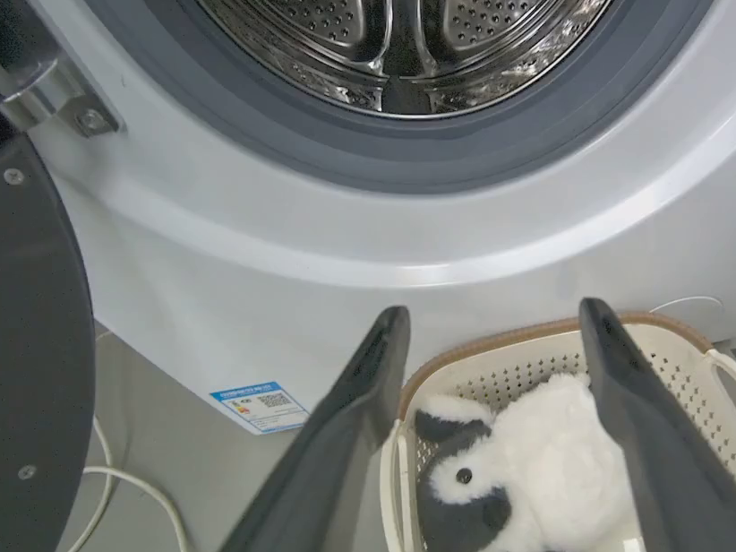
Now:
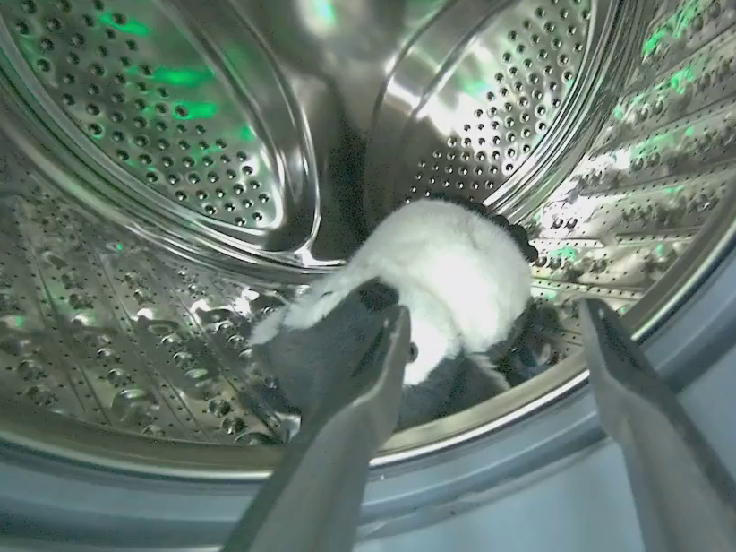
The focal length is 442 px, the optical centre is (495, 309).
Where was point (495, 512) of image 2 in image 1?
[498, 127]
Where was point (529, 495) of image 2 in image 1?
[516, 117]
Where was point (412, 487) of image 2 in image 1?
[454, 126]
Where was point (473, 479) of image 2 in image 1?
[487, 118]
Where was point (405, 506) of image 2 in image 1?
[450, 132]
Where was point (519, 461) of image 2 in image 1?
[513, 106]
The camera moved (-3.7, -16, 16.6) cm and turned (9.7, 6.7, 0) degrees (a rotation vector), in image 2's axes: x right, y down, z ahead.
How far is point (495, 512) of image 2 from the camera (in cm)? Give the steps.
Match in image 1: (498, 127)
Lens distortion: small
Corrected for the turn = (498, 127) rotated by (-9.7, -6.7, 0) degrees = (447, 209)
Parallax in y = 209 - 512 = -303 px
Pixels from centre = 209 - 309 = -100 px
Depth = (focal length * move down - pixels from centre * move ahead) / parallax = (442 * (-16) - (-100) * 16.6) / (-303) = (-7072 - (-1660)) / (-303) = -5412 / (-303) = 17.9 cm
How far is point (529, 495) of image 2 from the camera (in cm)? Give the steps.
Match in image 1: (516, 117)
Lens distortion: small
Corrected for the turn = (516, 117) rotated by (-9.7, -6.7, 0) degrees = (464, 200)
Parallax in y = 200 - 495 = -295 px
Pixels from centre = 200 - 309 = -109 px
Depth = (focal length * move down - pixels from centre * move ahead) / parallax = (442 * (-16) - (-109) * 16.6) / (-295) = (-7072 - (-1809.4)) / (-295) = -5262.6 / (-295) = 17.8 cm
